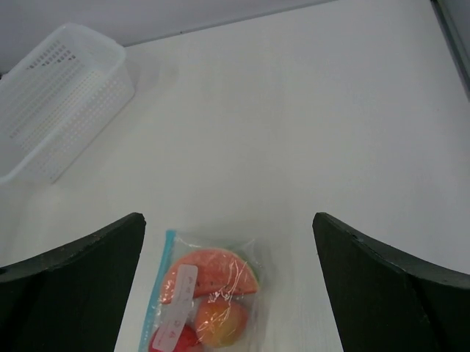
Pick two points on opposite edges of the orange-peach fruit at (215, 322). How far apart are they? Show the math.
True size: about 6.6 cm
Opposite edges: (194, 322), (246, 322)
Apparent size = 246 - 194 = 52 px
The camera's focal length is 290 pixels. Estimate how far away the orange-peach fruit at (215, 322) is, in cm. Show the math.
Distance from the camera = focal length * true size / apparent size = 290 * 6.6 / 52 = 36.8 cm
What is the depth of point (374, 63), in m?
0.516
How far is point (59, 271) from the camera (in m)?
0.077
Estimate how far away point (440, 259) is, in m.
0.366
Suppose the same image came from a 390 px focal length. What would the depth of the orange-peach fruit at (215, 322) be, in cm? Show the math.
Distance from the camera = focal length * true size / apparent size = 390 * 6.6 / 52 = 49.5 cm
